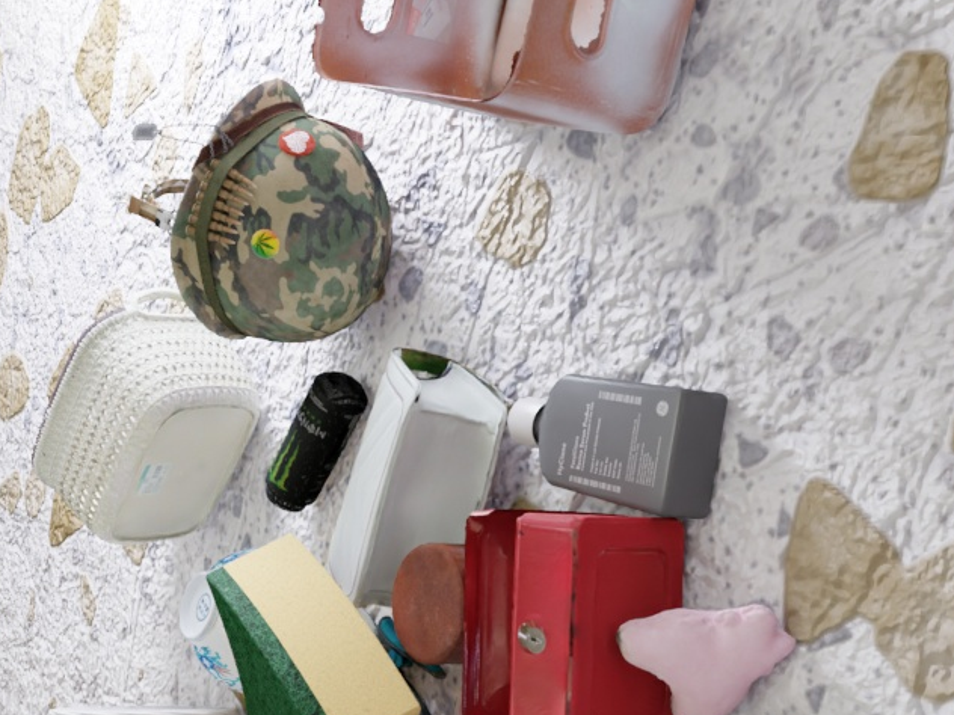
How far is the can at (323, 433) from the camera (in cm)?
125.4
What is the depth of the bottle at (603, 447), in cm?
95.9
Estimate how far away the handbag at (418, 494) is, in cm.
109.5
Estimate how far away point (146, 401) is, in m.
1.32
